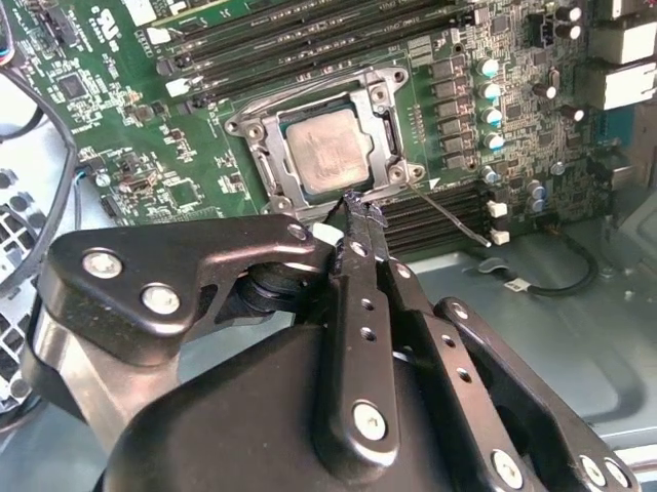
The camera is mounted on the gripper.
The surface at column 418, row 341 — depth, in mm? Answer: about 93 mm
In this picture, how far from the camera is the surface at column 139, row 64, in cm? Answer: about 21.0 cm
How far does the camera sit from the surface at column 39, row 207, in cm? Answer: about 26.5 cm
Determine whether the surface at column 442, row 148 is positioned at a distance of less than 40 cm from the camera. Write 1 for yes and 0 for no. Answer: 1
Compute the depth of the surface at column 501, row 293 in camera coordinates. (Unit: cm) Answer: about 23.6 cm
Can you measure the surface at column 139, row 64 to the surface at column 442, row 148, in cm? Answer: about 17.0 cm
